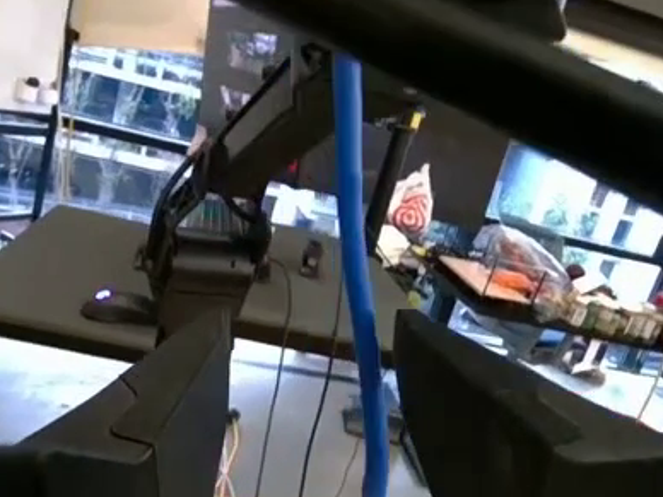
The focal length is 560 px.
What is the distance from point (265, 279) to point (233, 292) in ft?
1.763

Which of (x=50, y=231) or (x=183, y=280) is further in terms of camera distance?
(x=50, y=231)

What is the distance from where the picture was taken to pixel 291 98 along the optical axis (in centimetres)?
29.4

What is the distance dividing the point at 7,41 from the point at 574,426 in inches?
119.27

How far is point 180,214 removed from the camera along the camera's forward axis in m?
0.409

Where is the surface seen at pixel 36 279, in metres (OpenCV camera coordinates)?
(-0.496, 0.052, 0.876)

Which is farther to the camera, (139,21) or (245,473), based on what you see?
(139,21)

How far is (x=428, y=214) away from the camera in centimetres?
319.6

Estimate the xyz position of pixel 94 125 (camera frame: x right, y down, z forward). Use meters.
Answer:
(-1.350, -0.703, 2.994)

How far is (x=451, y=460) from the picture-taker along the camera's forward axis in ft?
0.275

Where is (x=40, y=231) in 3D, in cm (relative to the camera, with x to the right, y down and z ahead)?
(-60.7, -3.5, 108.4)

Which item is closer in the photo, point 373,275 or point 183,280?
point 183,280

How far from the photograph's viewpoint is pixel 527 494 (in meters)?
0.066

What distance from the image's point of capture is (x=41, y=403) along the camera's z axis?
1.973m

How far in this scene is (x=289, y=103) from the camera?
0.296m

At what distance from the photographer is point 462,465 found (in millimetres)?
81

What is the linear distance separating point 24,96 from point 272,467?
2.156 m

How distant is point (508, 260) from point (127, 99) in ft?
7.153

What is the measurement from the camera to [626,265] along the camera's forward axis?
393.4 centimetres

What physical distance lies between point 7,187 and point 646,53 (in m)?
3.930

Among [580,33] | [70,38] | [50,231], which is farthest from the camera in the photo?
[580,33]

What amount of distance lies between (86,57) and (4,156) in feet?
2.346

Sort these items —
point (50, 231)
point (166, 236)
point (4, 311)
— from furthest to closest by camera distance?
point (50, 231) → point (4, 311) → point (166, 236)
